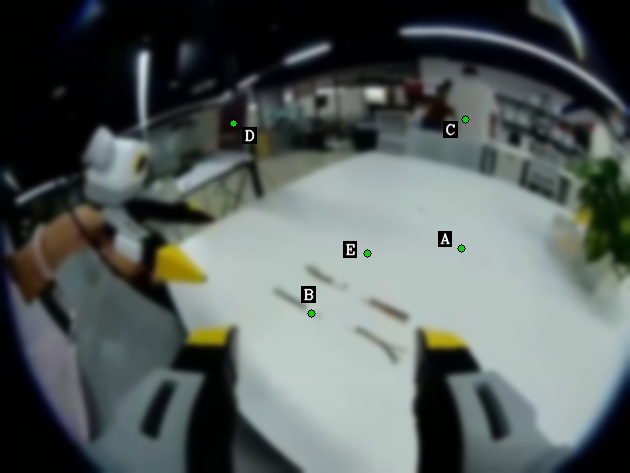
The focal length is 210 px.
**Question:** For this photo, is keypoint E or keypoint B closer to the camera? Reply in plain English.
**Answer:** Keypoint E and keypoint B differ in depth, and the closer of them is keypoint B.

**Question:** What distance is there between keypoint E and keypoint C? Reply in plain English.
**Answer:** The Euclidean distance from keypoint E to keypoint C measures 241.0 cm.

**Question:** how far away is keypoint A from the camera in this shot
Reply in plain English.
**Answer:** In camera coordinates, keypoint A has a depth of 38.3 cm.

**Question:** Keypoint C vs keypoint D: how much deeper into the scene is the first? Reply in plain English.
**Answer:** The depth of keypoint C minus the depth of keypoint D comes out to 101.6 cm.

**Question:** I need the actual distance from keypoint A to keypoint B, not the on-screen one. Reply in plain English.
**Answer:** Taking depth into account, keypoint A and keypoint B are 34.2 cm apart.

